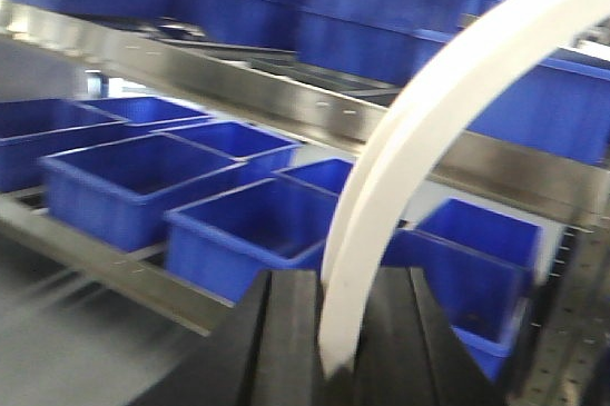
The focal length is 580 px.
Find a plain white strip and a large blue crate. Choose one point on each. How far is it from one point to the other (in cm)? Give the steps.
Plain white strip: at (540, 18), depth ≈ 8.7 cm
Large blue crate: at (112, 190), depth ≈ 145.2 cm
Difference in the image plane ≈ 58.3 cm
Depth difference = 145.2 - 8.7 = 136.5 cm
Total distance = sqrt(difference in the image plane^2 + depth difference^2) = sqrt(58.3^2 + 136.5^2) = 148.4 cm
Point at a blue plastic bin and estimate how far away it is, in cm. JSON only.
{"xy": [33, 140], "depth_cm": 169.6}
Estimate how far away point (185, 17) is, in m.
1.78
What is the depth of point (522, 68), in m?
0.09
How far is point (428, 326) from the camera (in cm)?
9.4
